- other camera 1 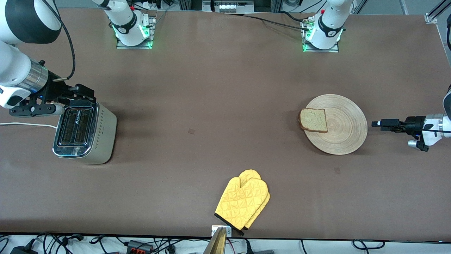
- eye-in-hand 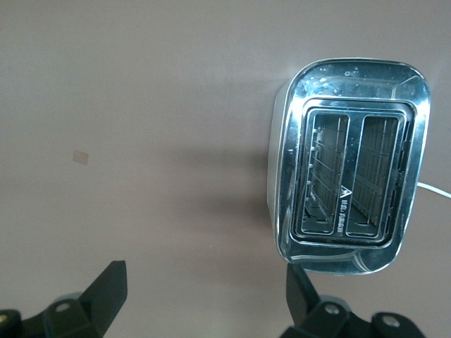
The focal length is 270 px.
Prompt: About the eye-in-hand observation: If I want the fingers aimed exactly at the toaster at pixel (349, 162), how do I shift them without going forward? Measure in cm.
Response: Correction is 14.7 centimetres to the right and 5.2 centimetres up.

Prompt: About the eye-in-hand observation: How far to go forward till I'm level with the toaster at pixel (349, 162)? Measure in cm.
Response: Roughly 14.3 centimetres.

